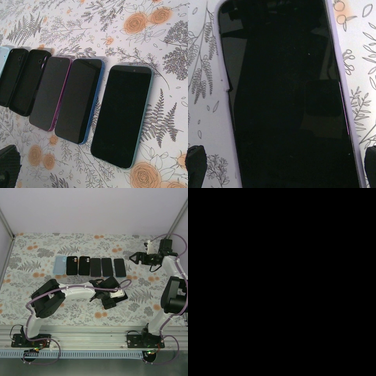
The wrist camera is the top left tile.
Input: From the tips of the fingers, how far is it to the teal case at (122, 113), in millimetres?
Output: 152 mm away.
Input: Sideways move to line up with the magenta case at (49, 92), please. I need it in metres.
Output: Close to 0.110 m to the left.
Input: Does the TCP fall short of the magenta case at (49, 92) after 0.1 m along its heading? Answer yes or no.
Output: yes
